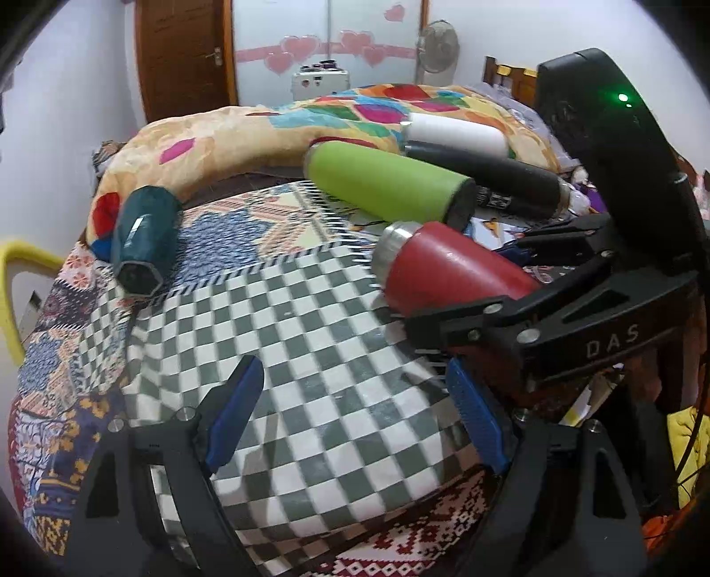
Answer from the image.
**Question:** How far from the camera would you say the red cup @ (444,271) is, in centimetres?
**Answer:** 12.9 cm

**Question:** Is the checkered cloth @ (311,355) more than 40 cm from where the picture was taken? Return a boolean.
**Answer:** false

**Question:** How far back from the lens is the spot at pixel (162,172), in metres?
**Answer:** 0.418 m

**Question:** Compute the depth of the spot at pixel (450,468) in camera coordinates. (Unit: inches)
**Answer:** 4.3 in

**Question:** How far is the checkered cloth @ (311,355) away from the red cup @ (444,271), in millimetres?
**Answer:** 89 mm

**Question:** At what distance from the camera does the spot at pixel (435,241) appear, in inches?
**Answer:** 5.5 in

